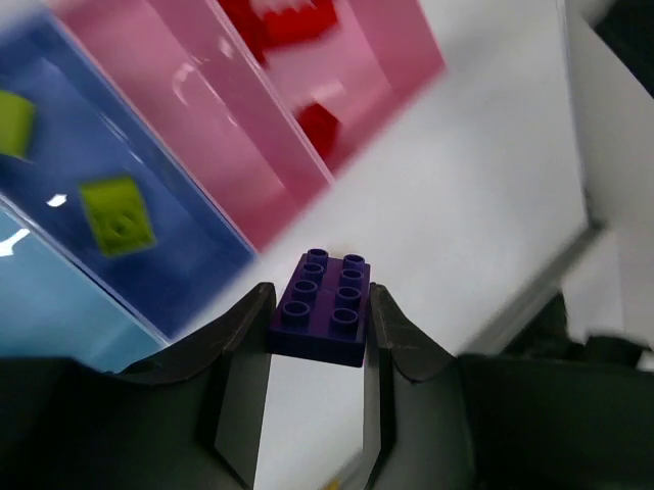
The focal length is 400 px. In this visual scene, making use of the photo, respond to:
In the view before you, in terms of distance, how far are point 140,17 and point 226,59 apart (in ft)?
0.214

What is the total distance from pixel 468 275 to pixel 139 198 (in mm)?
382

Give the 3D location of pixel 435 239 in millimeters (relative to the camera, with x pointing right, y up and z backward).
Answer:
(122, 11, -450)

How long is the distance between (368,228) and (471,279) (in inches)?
7.13

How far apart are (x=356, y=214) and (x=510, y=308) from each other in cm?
30.8

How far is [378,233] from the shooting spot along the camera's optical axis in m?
0.402

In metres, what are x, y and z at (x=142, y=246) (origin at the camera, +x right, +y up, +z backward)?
(-0.119, 0.001, -0.258)

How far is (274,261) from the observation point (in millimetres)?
343

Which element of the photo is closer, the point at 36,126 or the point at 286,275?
the point at 36,126

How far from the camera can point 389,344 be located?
88 millimetres

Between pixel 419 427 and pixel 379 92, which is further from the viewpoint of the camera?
pixel 379 92

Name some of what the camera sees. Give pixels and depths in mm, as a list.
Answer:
- pink tray (194, 92): 285 mm

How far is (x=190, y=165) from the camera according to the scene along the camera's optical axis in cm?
28.9

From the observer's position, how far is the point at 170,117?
0.911ft

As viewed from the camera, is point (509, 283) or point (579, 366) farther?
point (509, 283)

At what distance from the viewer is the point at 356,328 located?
0.425ft

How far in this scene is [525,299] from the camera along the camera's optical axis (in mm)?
573

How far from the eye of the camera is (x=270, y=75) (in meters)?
0.312
